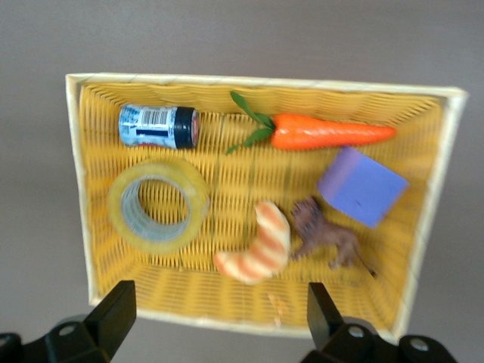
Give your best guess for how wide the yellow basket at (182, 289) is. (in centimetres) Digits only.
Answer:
38.4
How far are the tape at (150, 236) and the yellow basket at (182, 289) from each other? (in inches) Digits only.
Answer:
3.5
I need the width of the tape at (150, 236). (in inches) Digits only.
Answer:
4.6
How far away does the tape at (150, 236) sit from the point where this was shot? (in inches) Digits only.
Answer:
14.1
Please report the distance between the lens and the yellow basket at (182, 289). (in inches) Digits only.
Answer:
15.4
